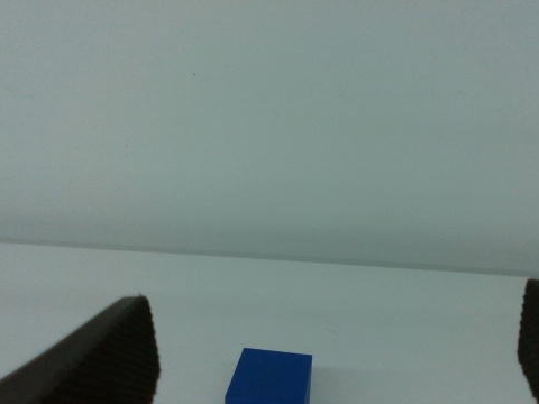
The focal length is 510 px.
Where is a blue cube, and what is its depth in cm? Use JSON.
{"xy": [270, 376], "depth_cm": 37.1}
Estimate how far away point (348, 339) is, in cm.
47.2
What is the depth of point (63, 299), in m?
0.501
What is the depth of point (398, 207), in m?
0.635
